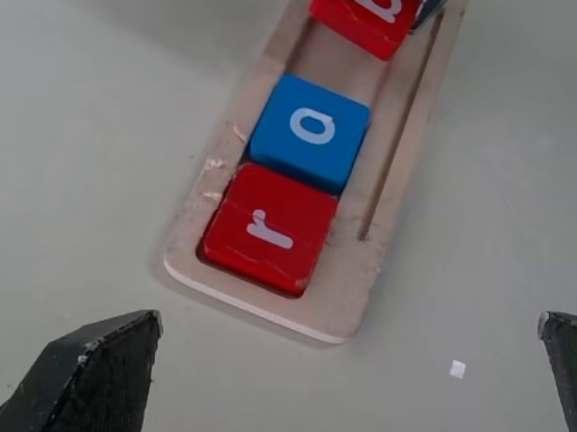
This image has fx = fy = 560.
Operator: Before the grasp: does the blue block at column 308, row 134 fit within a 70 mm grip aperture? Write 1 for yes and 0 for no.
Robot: 1
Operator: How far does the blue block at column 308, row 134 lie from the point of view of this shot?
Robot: 167 mm
